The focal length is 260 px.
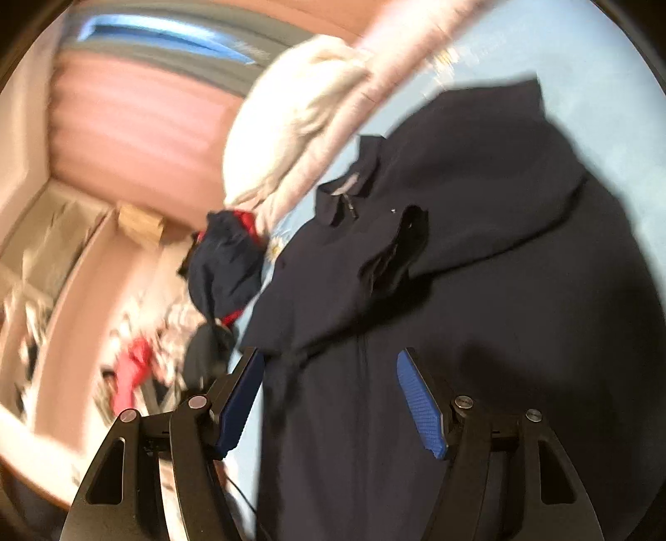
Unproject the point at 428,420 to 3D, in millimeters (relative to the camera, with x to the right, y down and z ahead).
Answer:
(33, 47, 76)

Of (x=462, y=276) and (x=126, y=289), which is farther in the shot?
(x=126, y=289)

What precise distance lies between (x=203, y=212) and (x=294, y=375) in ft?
4.174

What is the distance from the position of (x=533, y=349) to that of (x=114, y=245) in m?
1.816

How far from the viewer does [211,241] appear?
56.0 centimetres

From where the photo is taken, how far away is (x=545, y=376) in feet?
0.308

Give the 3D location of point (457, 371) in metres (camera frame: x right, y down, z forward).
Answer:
(0.080, 0.055, 0.145)

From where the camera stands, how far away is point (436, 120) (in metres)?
0.179

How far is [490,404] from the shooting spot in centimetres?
11.6

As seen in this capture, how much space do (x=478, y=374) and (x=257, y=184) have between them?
0.576 metres

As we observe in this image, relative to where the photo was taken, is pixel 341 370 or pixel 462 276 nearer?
pixel 462 276

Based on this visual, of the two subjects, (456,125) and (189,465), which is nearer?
(189,465)

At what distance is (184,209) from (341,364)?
1.392 m

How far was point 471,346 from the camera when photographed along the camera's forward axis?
0.469ft

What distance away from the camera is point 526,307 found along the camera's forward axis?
118mm

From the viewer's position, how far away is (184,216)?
1.272 meters

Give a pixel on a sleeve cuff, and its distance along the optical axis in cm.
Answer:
(395,254), 19.9 cm

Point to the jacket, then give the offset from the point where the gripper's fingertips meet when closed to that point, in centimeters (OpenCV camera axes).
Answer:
[478, 250], offset (9.7, -6.0, 2.4)

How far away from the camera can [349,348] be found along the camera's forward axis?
25.7 cm
